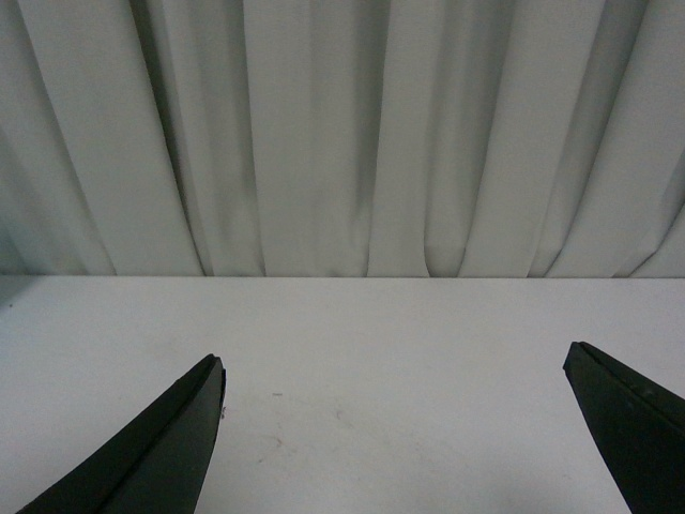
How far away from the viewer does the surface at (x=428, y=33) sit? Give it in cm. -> 40.0 centimetres or so.
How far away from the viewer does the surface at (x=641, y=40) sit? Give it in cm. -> 40.5 centimetres or so.
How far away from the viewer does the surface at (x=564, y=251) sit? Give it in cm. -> 55.6 centimetres or so.
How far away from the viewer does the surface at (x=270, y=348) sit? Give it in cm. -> 48.2 centimetres or so.
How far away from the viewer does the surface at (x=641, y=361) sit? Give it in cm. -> 46.0 centimetres or so.
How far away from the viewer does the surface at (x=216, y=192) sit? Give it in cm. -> 52.0 centimetres or so.
